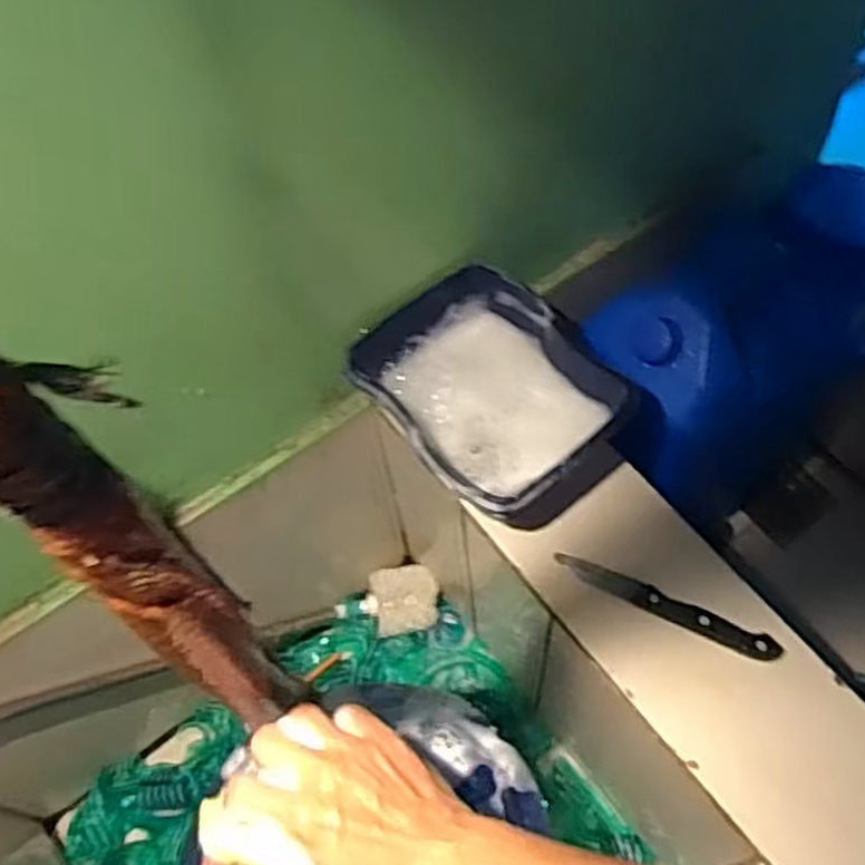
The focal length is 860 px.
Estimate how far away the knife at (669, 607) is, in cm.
66.7
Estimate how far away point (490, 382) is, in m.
0.676
